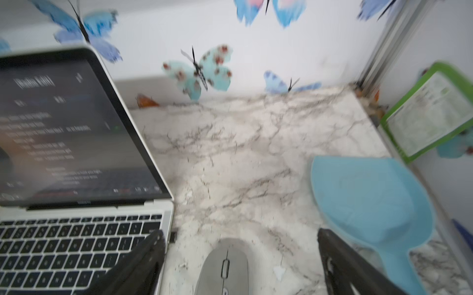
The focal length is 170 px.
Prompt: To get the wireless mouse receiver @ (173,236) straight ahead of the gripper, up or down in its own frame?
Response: Shift down.

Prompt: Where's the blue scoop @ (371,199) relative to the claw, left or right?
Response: Right, that's it.

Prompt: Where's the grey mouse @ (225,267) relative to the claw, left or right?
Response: Left, that's it.

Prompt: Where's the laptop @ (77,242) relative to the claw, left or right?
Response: Left, that's it.

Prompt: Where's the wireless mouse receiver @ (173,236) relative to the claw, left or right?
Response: Left, that's it.

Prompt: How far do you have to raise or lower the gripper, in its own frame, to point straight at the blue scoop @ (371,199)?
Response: The TCP, moving up or down in the tool frame to center on the blue scoop @ (371,199), needs to go 7.7 centimetres down.

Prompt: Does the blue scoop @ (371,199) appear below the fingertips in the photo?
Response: Nope.

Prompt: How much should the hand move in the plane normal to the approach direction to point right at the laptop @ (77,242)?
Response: To center the laptop @ (77,242) on the tool axis, the gripper moves 24.0 centimetres to the left and 13.7 centimetres down.

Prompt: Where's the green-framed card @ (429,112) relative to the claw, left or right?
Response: Right, that's it.

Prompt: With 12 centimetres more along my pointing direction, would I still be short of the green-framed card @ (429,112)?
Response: Yep.

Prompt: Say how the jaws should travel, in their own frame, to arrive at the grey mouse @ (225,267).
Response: Shift 2.0 centimetres to the left, 12.4 centimetres down and 5.6 centimetres forward.

